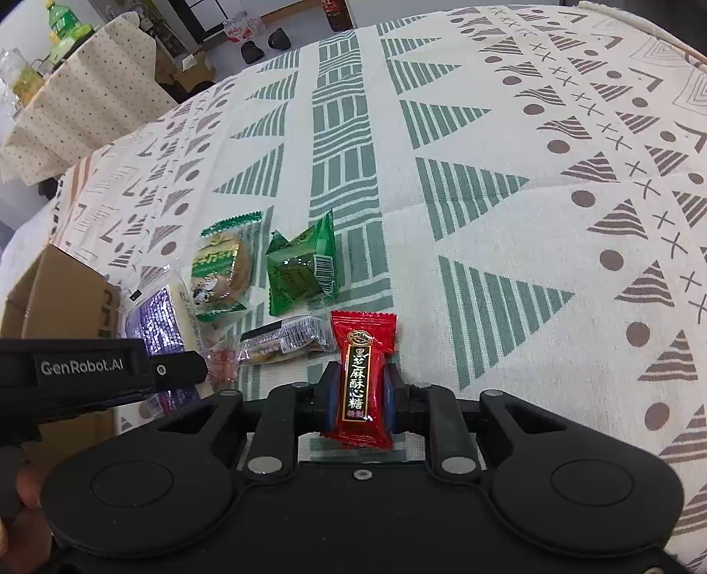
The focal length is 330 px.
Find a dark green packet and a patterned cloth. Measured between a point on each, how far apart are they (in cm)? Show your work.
Dark green packet: at (303, 264), depth ≈ 18.1 cm
Patterned cloth: at (509, 166), depth ≈ 20.0 cm
Difference in the image plane ≈ 15.2 cm
Depth difference = 20.0 − 18.1 = 1.9 cm
Straight-line distance = √(difference in the image plane² + depth difference²) = √(15.2² + 1.9²) = 15.3 cm
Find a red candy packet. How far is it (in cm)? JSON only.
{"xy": [364, 335], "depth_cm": 15.5}
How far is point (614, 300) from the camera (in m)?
0.145
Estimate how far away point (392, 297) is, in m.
0.185
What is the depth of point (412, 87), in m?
0.267
